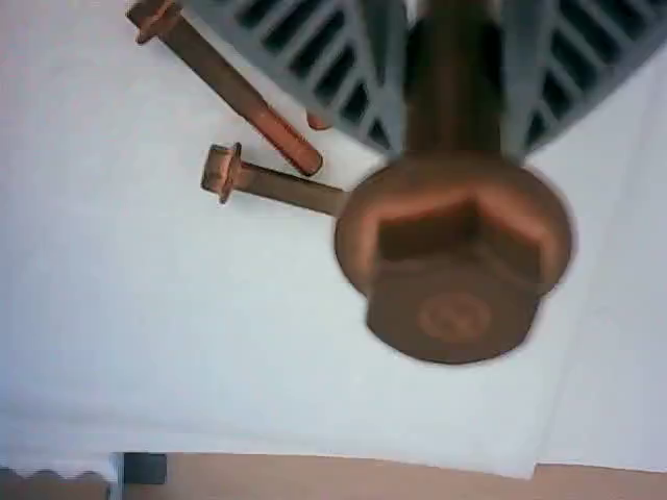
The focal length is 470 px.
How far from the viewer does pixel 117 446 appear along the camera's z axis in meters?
0.282

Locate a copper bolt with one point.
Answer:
(453,261)

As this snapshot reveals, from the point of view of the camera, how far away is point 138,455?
0.930 feet

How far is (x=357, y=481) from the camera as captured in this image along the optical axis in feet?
0.928

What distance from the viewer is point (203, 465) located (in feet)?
0.937

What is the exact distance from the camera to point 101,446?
0.281 m

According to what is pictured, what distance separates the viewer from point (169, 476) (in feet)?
0.931

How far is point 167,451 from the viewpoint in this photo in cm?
28.5

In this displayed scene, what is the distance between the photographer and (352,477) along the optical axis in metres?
0.284
